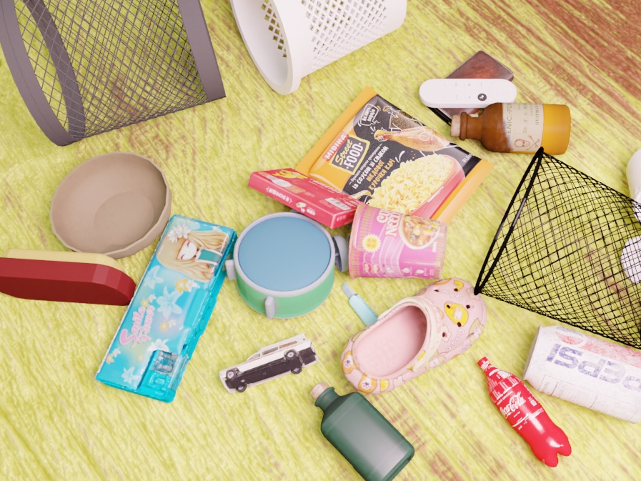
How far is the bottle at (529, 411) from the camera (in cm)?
74.4
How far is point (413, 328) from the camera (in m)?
0.715
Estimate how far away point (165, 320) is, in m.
0.788
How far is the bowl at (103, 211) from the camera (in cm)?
86.0
